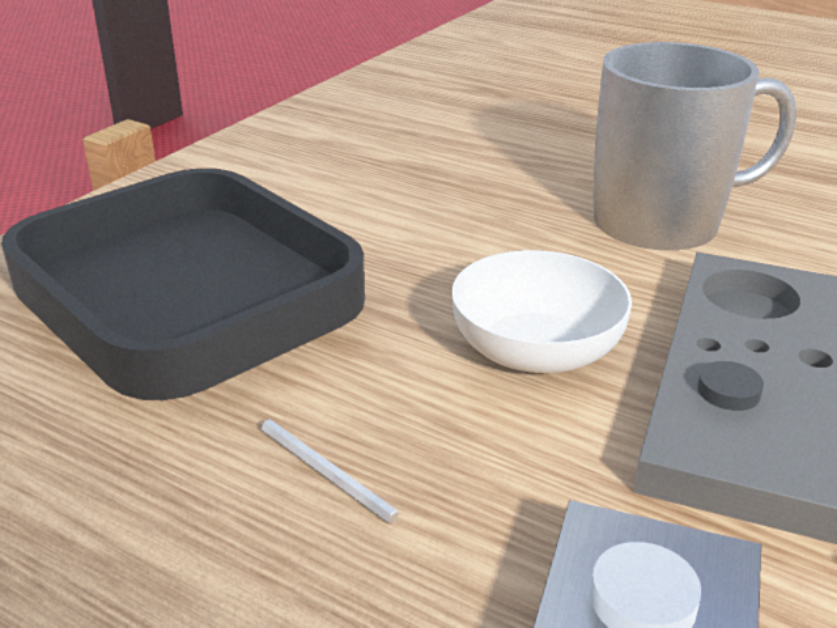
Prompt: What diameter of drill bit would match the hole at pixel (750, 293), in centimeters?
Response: 5.0

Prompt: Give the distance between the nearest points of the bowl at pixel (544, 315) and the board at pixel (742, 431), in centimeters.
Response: 2.3

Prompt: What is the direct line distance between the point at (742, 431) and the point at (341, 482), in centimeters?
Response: 17.2

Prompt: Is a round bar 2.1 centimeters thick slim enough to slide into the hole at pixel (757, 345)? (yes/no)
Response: no

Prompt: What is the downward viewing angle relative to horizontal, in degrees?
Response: 33

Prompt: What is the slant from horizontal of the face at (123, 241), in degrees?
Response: 1

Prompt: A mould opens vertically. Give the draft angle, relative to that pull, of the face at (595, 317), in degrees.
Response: 47

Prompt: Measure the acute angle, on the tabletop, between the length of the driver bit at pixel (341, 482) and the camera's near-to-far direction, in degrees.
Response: 46

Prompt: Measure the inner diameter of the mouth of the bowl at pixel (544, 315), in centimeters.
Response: 8.7

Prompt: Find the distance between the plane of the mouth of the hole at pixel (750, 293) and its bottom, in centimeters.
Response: 1.4

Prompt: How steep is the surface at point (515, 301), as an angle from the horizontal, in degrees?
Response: 38

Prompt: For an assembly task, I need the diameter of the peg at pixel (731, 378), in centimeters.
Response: 2.8

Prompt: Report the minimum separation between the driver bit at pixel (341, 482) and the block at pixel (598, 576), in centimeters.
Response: 6.6

